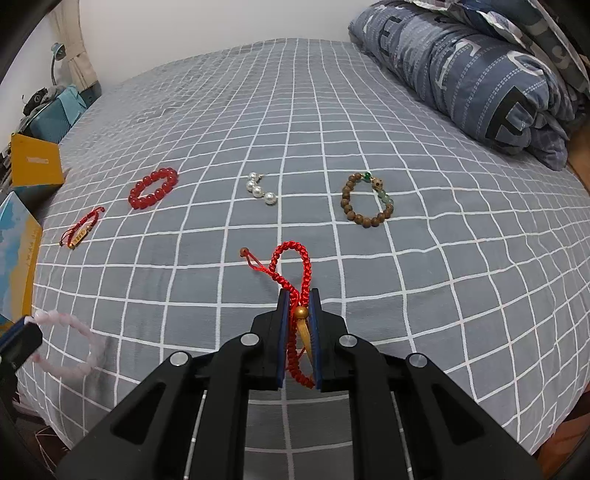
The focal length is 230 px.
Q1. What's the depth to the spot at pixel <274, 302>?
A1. 168 mm.

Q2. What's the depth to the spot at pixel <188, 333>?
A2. 152 mm.

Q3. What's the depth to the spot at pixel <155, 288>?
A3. 173 mm.

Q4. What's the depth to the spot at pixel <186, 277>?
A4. 180 mm.

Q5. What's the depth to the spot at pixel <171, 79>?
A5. 644 mm.

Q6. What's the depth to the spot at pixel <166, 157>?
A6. 301 mm.

